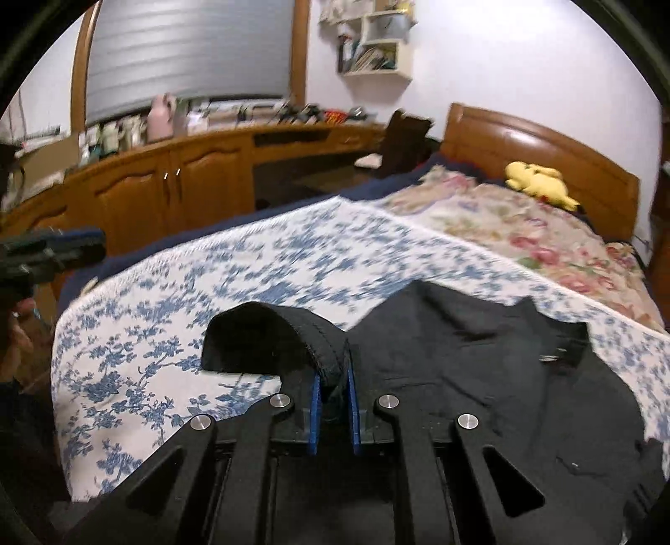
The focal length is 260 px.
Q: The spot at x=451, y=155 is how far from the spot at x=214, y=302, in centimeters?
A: 151cm.
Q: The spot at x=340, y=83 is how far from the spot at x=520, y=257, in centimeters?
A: 175cm.
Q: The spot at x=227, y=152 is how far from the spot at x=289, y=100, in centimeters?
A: 79cm.
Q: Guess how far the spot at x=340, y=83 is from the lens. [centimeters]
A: 147cm.
